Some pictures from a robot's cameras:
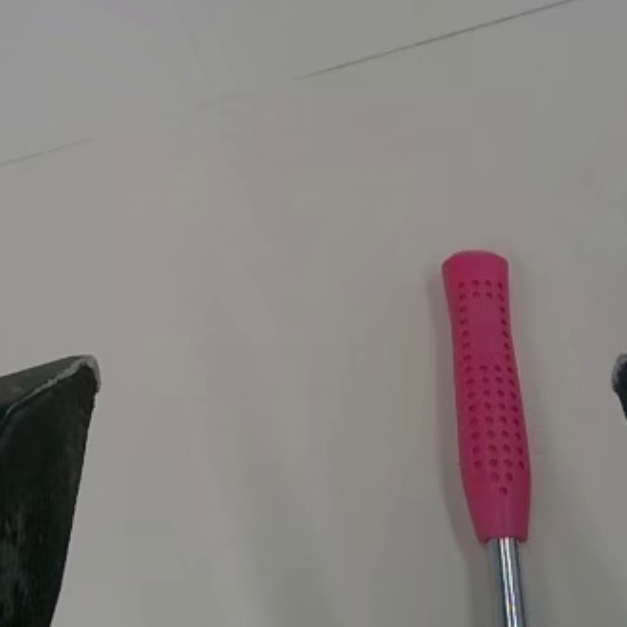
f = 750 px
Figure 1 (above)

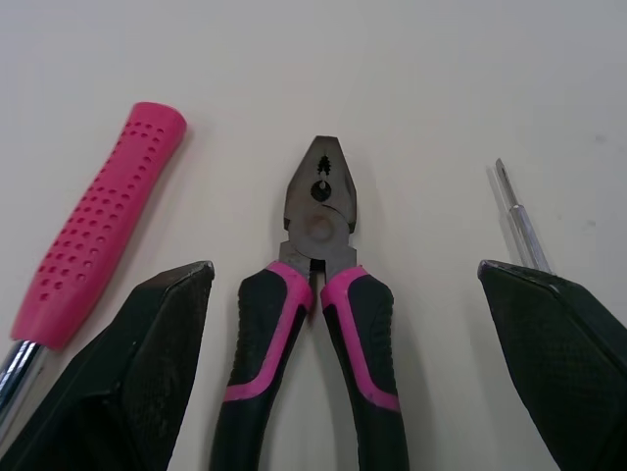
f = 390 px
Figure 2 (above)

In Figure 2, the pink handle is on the left.
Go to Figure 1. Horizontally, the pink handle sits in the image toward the right.
